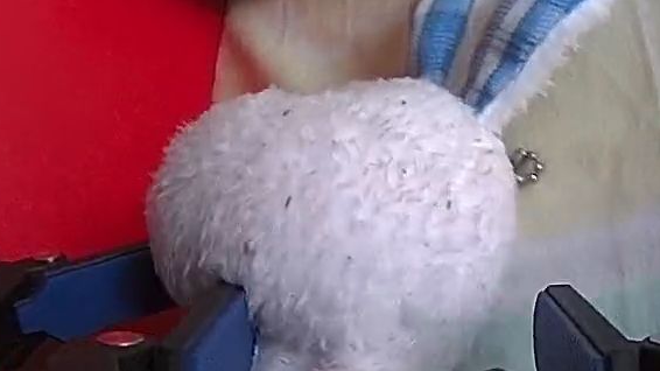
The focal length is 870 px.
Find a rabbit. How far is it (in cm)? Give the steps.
Pixel: (357, 209)
Edge pixels: (322, 92), (469, 339)
Size in the image = sqrt((469 - 322)^2 + (339 - 92)^2) = 287 px
Real size ≈ 4.8 cm
Depth = focal length * real size / size in the image = 870 * 4.8 / 287 = 14.6 cm
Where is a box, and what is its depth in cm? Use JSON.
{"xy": [40, 50], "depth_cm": 27.6}
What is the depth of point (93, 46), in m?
0.29
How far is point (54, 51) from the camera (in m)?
0.28
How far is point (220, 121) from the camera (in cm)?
15.3
